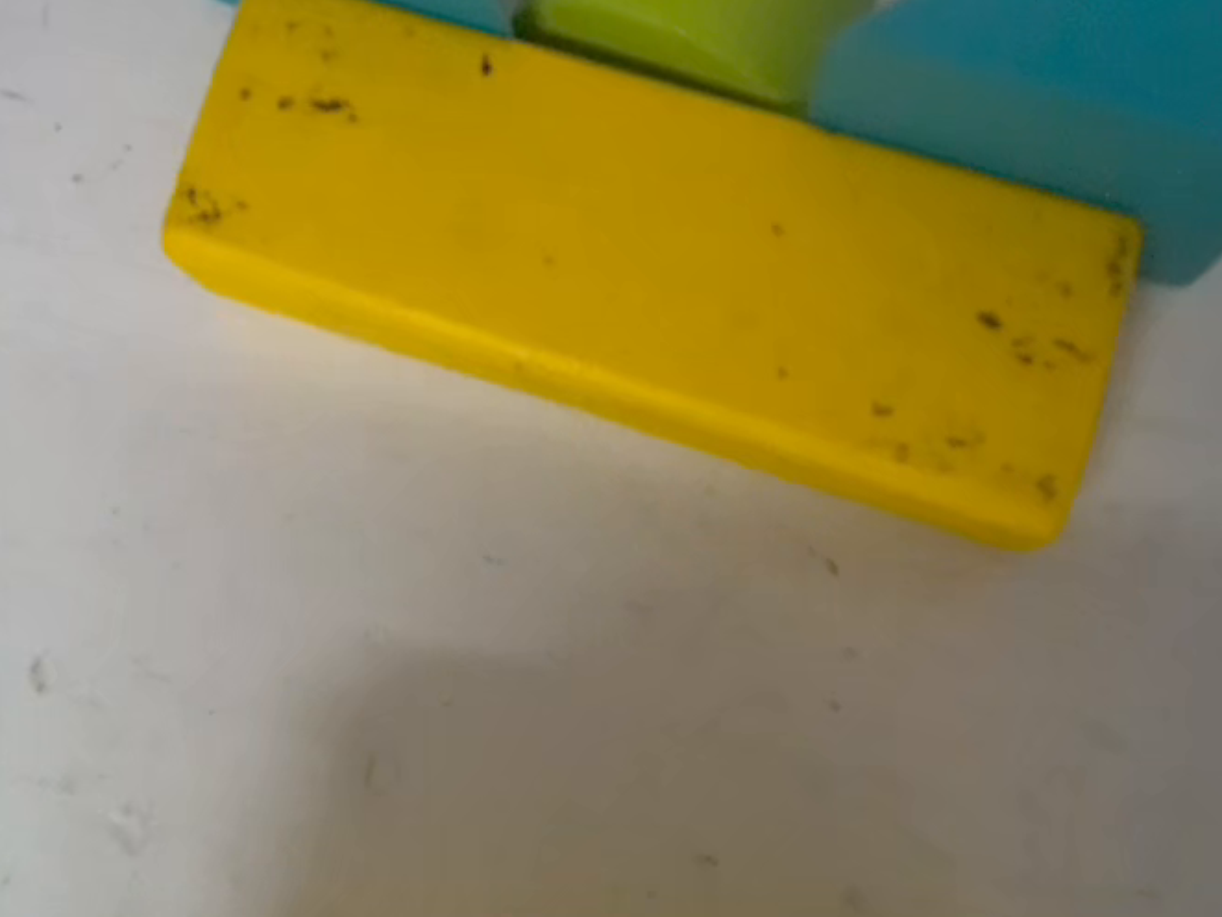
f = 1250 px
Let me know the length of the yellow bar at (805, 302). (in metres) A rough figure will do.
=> 0.09
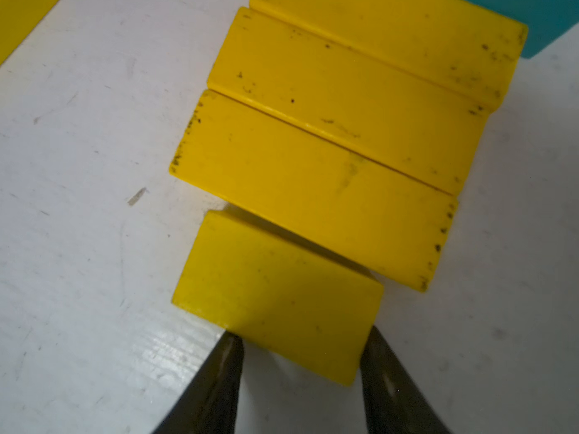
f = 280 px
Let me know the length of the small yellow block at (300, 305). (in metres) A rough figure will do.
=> 0.06
